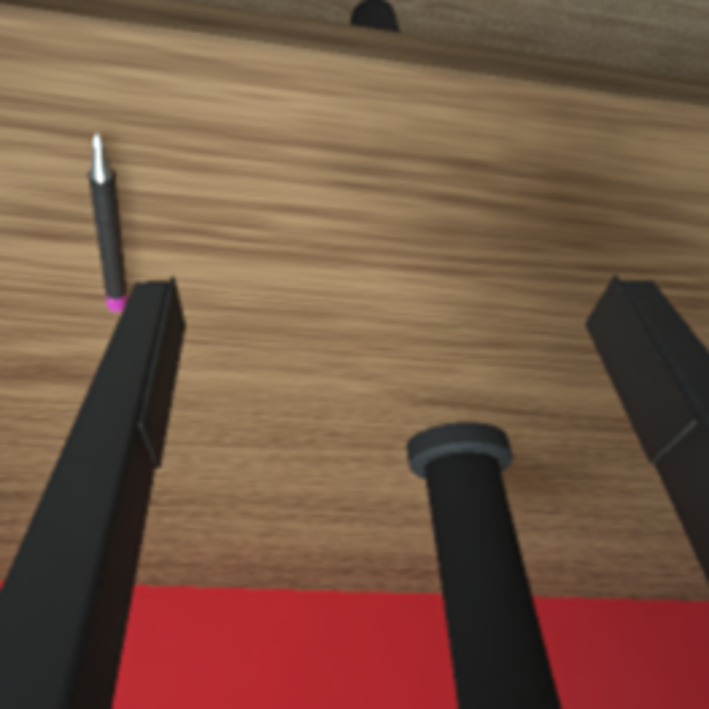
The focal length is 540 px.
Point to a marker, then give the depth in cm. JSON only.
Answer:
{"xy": [109, 227], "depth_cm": 25.1}

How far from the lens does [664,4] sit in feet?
3.132

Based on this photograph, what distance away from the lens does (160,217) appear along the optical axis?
0.262 m

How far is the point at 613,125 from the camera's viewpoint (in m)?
0.232

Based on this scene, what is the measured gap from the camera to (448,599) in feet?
1.521

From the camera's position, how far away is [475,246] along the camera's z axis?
11.79 inches

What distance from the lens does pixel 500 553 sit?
463 mm

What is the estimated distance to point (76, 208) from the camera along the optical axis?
25.3 centimetres
